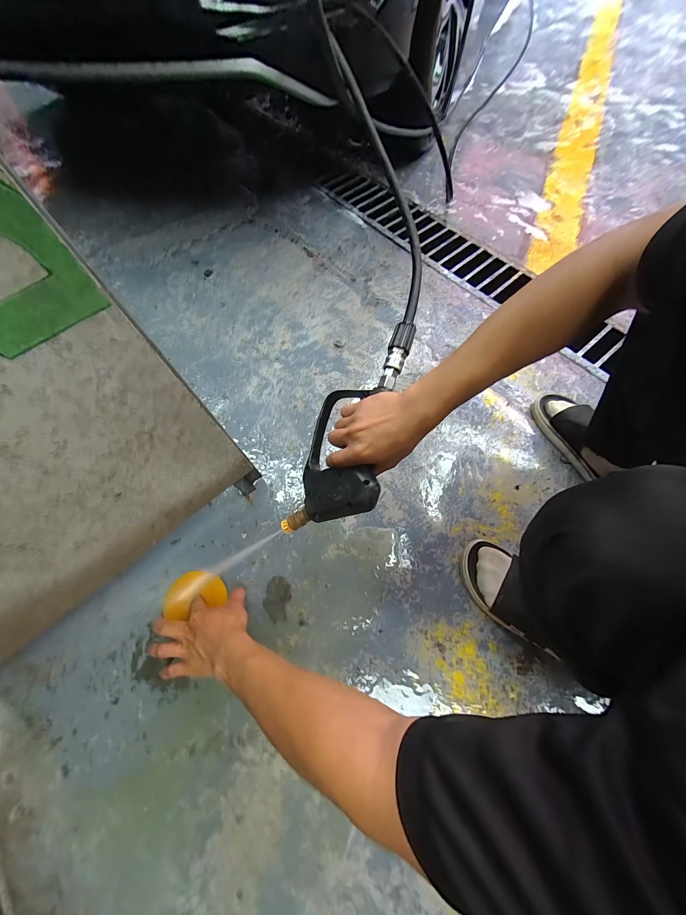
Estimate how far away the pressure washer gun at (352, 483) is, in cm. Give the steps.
Edge pixels: (397, 324), (328, 521)
True size ≈ 31.1 cm
Apparent size = √((397 - 328)² + (521 - 324)²) = 209 px
Focal length ≈ 290 px
Distance = focal length · true size / apparent size = 290 · 31.1 / 209 = 43.2 cm
